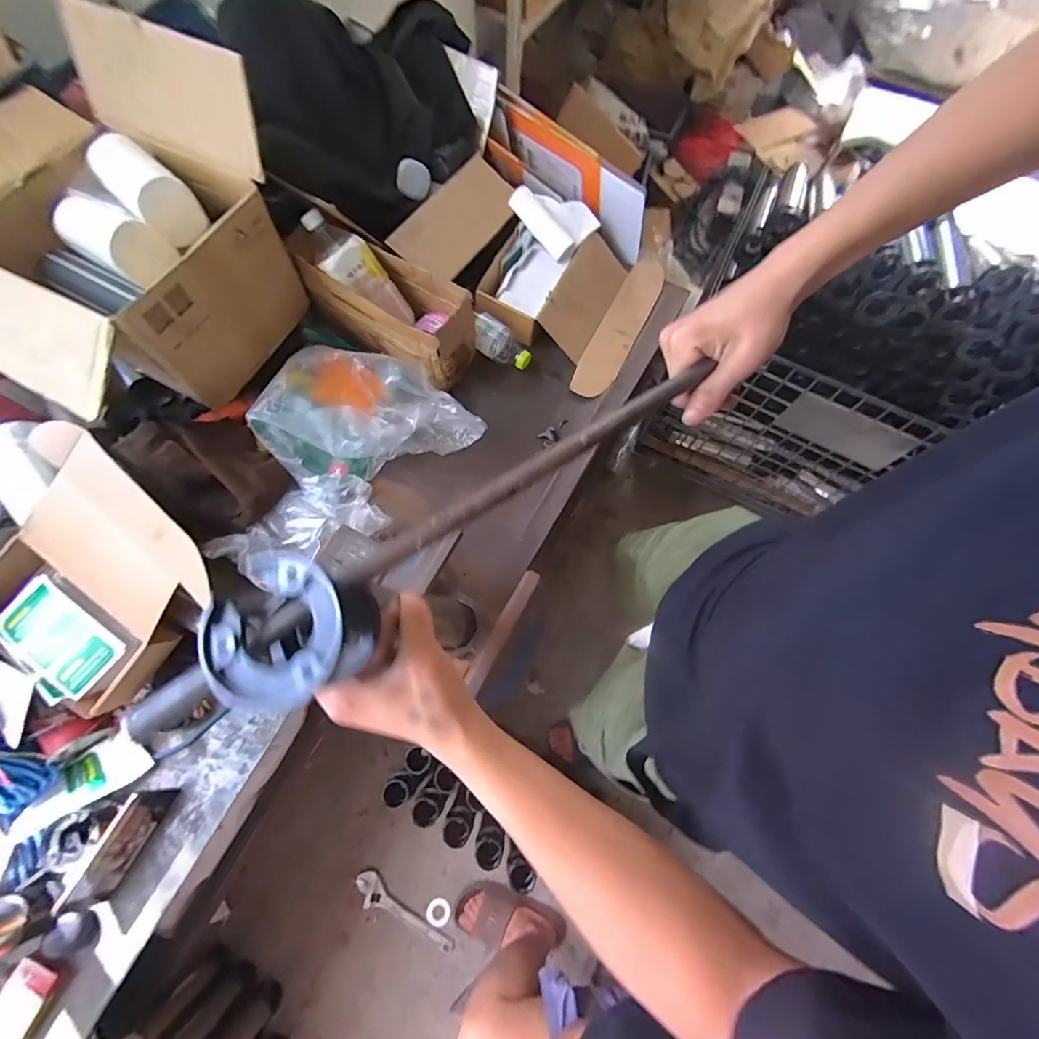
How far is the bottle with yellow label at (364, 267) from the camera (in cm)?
73.9
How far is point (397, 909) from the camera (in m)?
1.155
